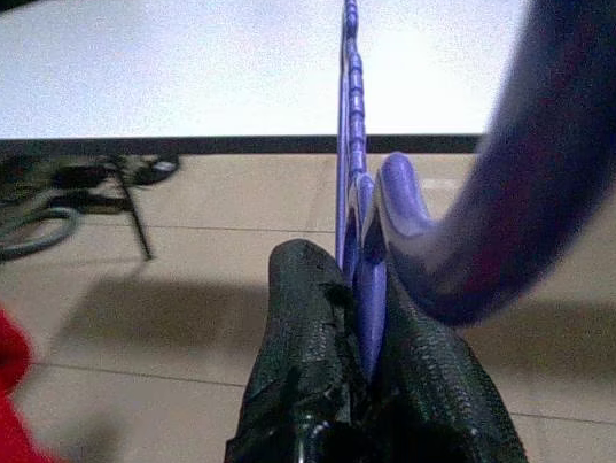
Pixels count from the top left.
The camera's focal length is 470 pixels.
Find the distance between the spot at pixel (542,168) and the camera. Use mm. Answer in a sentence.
The camera is separated from the spot at pixel (542,168) by 61 mm.

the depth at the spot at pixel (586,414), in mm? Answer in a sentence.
Relative to the camera, the spot at pixel (586,414) sits at a depth of 805 mm.

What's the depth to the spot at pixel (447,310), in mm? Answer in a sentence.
The range from the camera to the spot at pixel (447,310) is 62 mm.

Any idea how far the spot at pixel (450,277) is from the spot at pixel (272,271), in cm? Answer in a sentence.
The distance separating the spot at pixel (450,277) and the spot at pixel (272,271) is roughly 3 cm.

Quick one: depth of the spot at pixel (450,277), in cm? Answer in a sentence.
The camera sees the spot at pixel (450,277) at a depth of 6 cm.

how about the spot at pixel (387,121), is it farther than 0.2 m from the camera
Yes.

